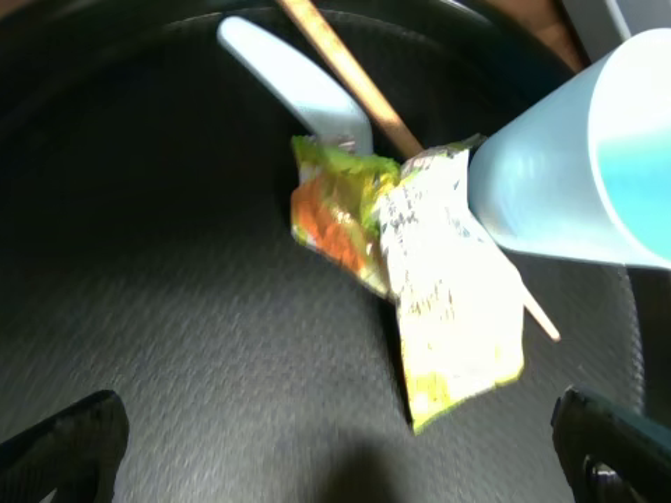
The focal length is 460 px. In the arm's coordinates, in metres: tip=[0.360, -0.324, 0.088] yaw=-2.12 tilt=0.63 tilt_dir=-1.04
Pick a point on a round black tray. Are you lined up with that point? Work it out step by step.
Round black tray: pixel (104, 270)
Going straight down, the gripper lands at: (265, 356)
Gap right in the image ≈ -0.060 m
Gap up in the image ≈ 0.033 m
Image right, in the arm's axes = (cos(yaw), sin(yaw)) = (cos(-2.12), sin(-2.12)) = (-0.522, -0.853)
Image up, in the arm's axes = (-sin(yaw), cos(yaw)) = (0.853, -0.522)
Move = gap right · image right + gap up · image up = -0.060 · (-0.522, -0.853) + 0.033 · (0.853, -0.522) = (0.059, 0.034) m
Target = tip + move = (0.360, -0.324) + (0.059, 0.034) = (0.419, -0.290) m
Distance to move = √(0.059² + 0.034²) = 0.068 m
Lined up (within 0.02 m)? 0.068 ≥ 0.02, so no
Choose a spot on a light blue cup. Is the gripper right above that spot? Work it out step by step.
Light blue cup: pixel (619, 176)
Going straight down, the gripper lands at: (265, 356)
Gap right in the image ≈ 0.141 m
Gap up in the image ≈ 0.076 m
Image right, in the arm's axes = (cos(yaw), sin(yaw)) = (cos(-2.12), sin(-2.12)) = (-0.522, -0.853)
Image up, in the arm's axes = (-sin(yaw), cos(yaw)) = (0.853, -0.522)
Move = gap right · image right + gap up · image up = 0.141 · (-0.522, -0.853) + 0.076 · (0.853, -0.522) = (-0.009, -0.160) m
Target = tip + move = (0.360, -0.324) + (-0.009, -0.160) = (0.351, -0.484) m
Distance to move = √((-0.009)² + (-0.160)²) = 0.160 m
Lined up (within 0.02 m)? 0.160 ≥ 0.02, so no
